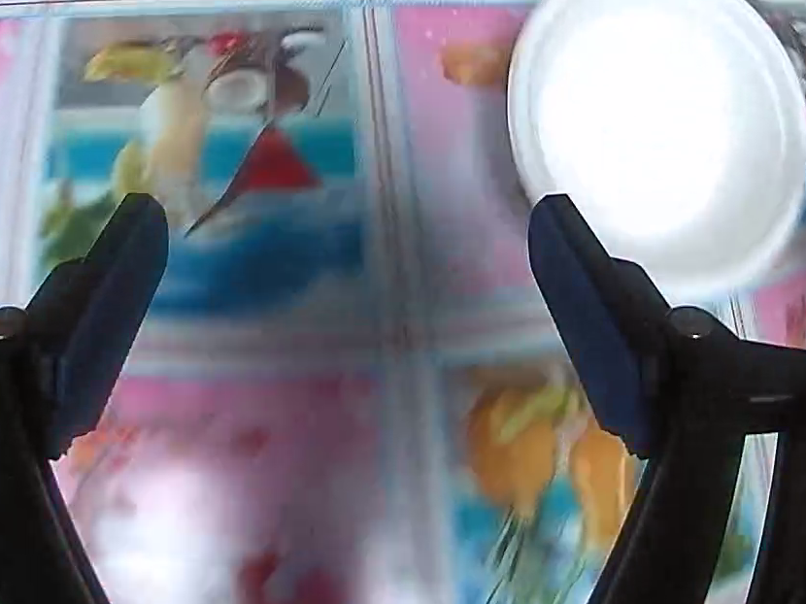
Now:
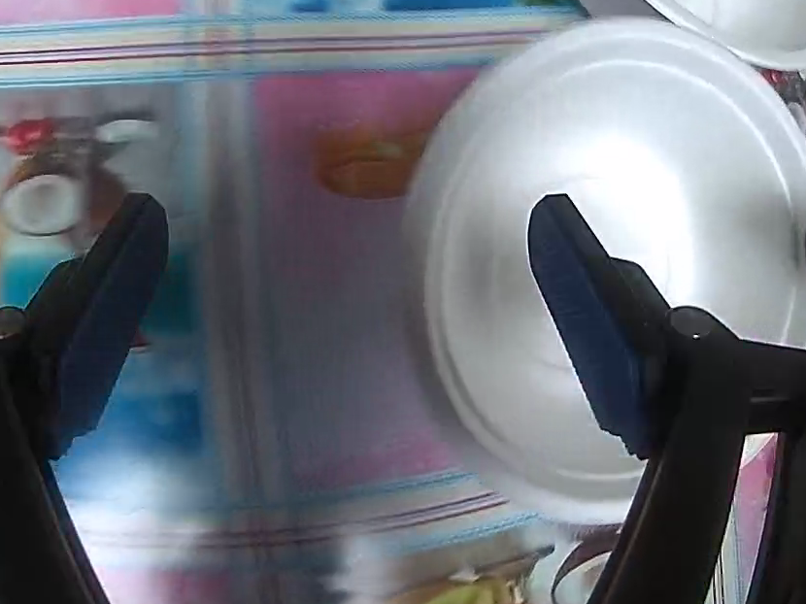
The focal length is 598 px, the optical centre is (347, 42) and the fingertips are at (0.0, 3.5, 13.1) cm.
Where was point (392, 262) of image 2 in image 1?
[497, 131]
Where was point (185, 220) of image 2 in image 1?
[349, 100]
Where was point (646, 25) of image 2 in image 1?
out of view
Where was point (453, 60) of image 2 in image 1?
[530, 1]
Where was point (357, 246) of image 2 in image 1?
[472, 120]
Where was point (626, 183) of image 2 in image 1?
[657, 78]
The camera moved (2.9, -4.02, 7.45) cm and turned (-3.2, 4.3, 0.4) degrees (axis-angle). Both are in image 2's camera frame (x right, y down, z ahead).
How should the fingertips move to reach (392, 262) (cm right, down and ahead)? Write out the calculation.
Match in image 1: (497, 131)
Lens distortion: small
Without the rotation = (497, 131) rotated by (3.2, -4.3, -0.4) degrees = (450, 95)
Shift in y = 95 - 262 = -167 px
Pixels from centre = 95 - 42 = 53 px
Depth = (focal length · move down - pixels from centre · move ahead) / shift = (598 · (-4.02) - 53 · 7.45) / (-167) = (-2403.96 - 394.85) / (-167) = -2798.81 / (-167) = 16.8 cm
Right of the camera ≈ 1.3 cm
Down from the camera ≈ 6.5 cm
Offset = (right, down, depth) - fingertips = (1.3, 6.5, 16.8) - (0.0, 3.5, 13.1) = (1.3, 3.0, 3.7) cm
Is that point where the fingertips would close? no
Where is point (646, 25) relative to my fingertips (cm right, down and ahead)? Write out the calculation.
Match in image 1: out of view, so can't triangulate
Estimated depth ≈ 14.6 cm
Right of the camera ≈ 8.0 cm
Down from the camera ≈ -0.4 cm
Offset = (right, down, depth) - fingertips = (8.0, -0.4, 14.6) - (0.0, 3.5, 13.1) = (8.0, -3.9, 1.5) cm
Is that point where the fingertips would close? no
